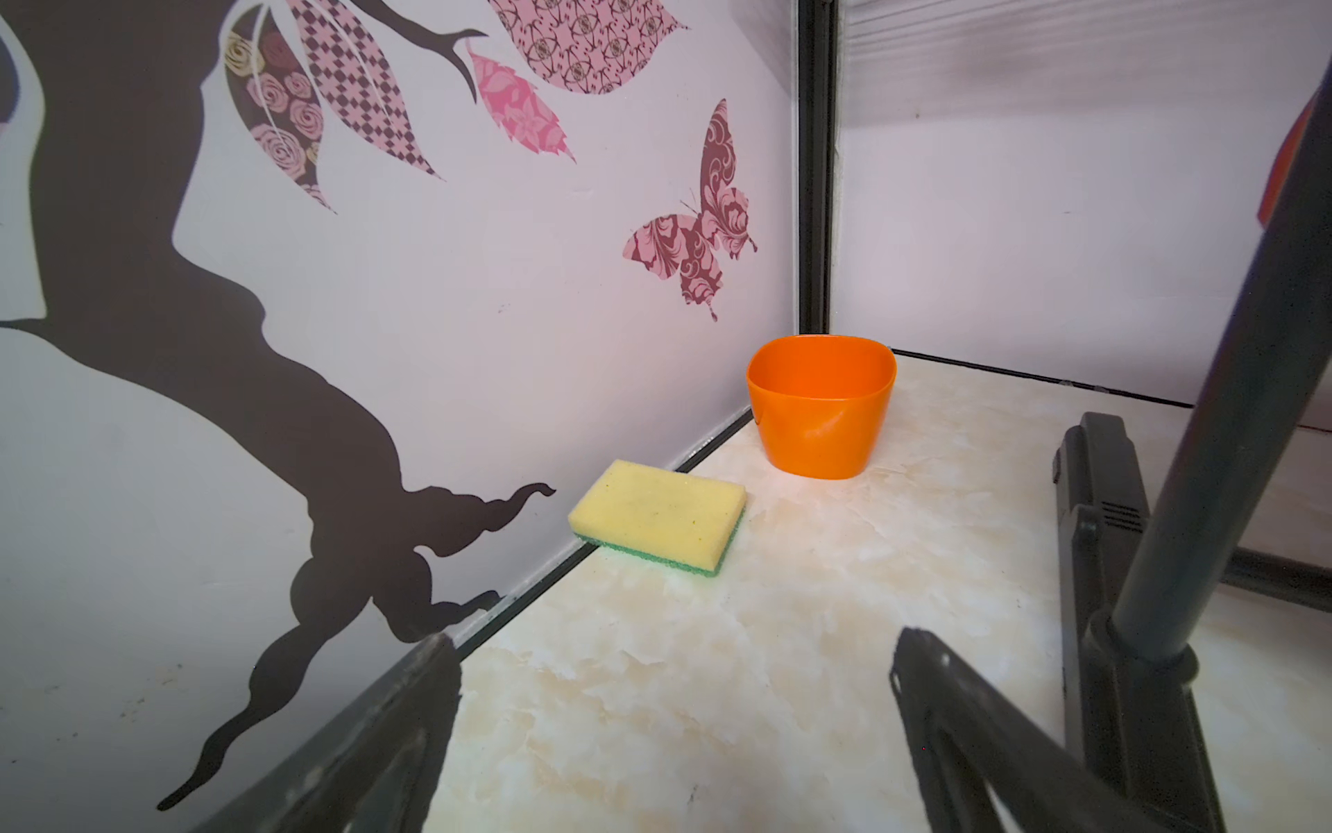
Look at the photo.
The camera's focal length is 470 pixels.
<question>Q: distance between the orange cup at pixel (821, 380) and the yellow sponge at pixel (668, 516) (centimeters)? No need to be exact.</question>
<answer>They're about 19 cm apart.</answer>
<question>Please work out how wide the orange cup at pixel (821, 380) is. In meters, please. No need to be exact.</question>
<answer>0.09 m wide.</answer>
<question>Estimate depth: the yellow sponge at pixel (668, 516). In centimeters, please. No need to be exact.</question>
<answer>Maybe 32 cm.</answer>
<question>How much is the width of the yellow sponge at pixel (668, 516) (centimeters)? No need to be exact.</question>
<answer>7 cm</answer>
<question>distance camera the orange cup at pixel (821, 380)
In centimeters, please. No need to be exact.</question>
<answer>The camera is 42 cm from the orange cup at pixel (821, 380).</answer>
